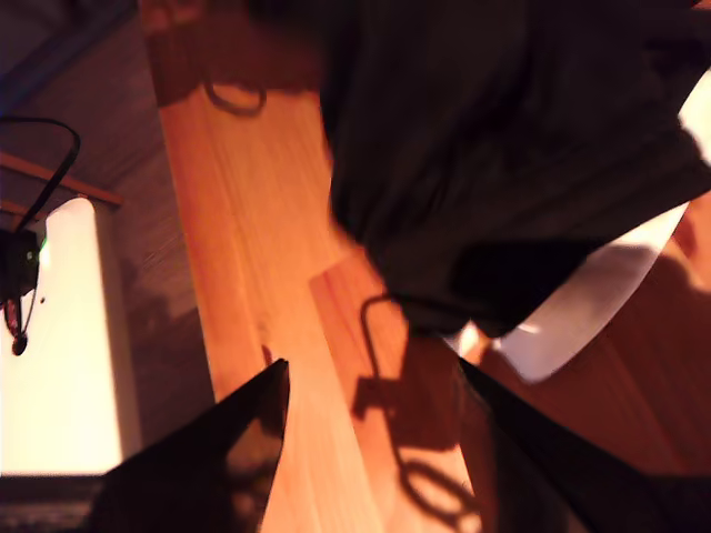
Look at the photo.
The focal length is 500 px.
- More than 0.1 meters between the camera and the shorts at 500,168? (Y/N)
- Y
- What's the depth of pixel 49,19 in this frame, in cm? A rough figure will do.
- About 206 centimeters.
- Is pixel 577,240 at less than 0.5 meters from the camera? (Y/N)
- Y
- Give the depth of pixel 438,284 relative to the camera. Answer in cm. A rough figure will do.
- The camera is 27 centimeters from pixel 438,284.
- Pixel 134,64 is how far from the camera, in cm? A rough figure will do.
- It's about 192 centimeters away.
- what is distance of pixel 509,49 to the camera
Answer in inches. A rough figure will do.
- The depth is 11 inches.
